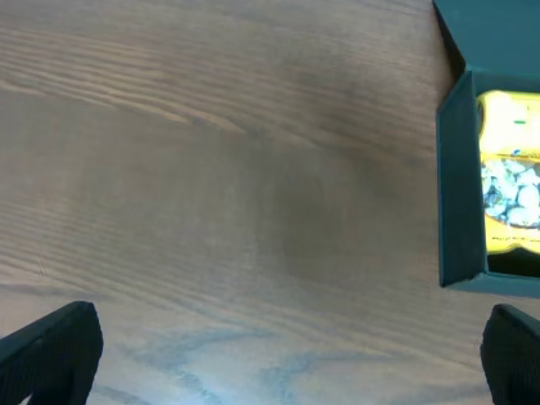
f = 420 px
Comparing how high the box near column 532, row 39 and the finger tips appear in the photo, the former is higher.
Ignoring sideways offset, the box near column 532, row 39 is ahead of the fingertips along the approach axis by 371 mm.
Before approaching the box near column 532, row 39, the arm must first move 248 mm right and 15 mm up.
